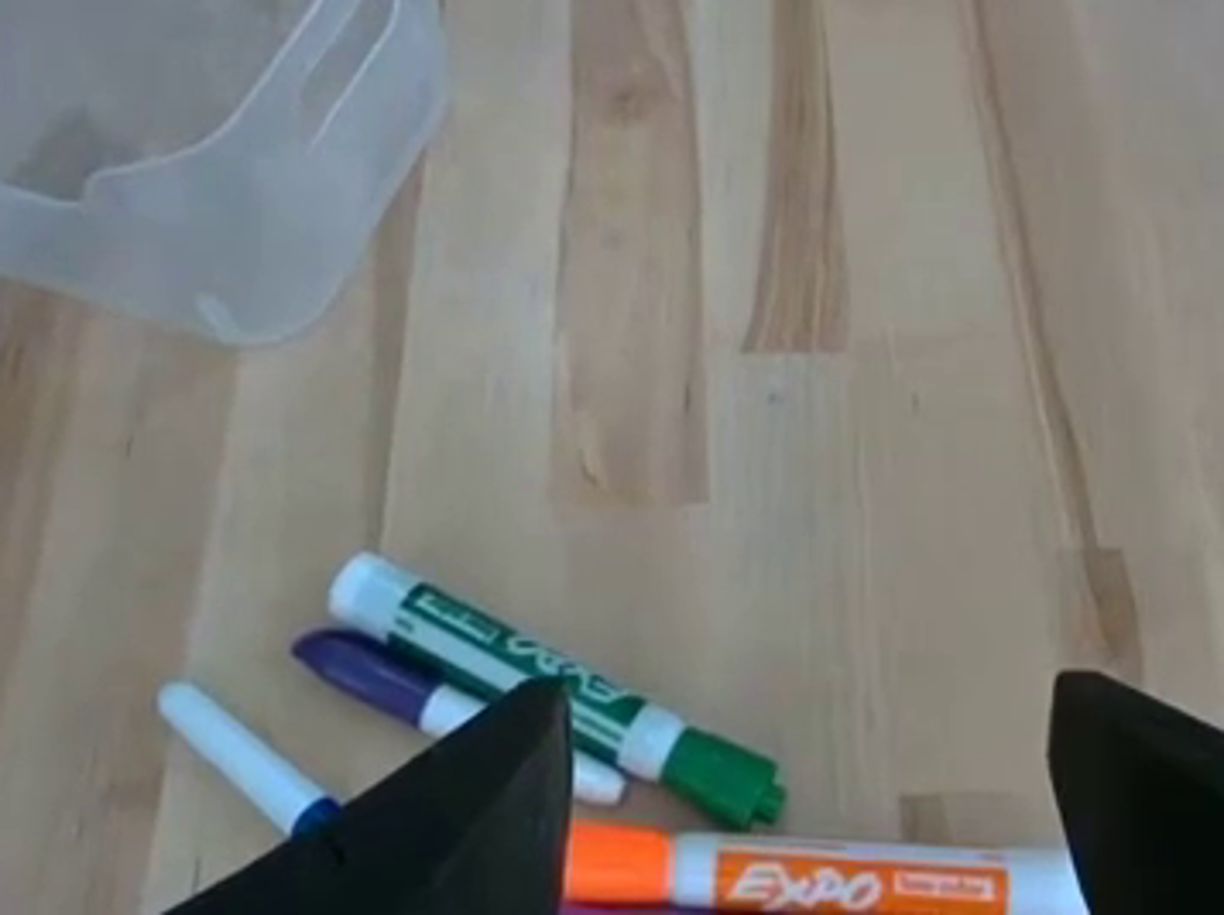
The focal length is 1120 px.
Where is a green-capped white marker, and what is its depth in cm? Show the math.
Location: (382, 601)
Edge pixels: (336, 578), (781, 809)
Apparent size = √((781 − 336)² + (809 − 578)²) = 501 px
Actual size ≈ 12.1 cm
Distance = focal length × actual size ÷ apparent size = 1120 × 12.1 ÷ 501 = 27.0 cm
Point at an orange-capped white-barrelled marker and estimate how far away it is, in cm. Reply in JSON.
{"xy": [985, 889], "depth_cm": 24.2}
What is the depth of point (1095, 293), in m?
0.334
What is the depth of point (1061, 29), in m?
0.383
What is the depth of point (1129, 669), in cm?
28.3
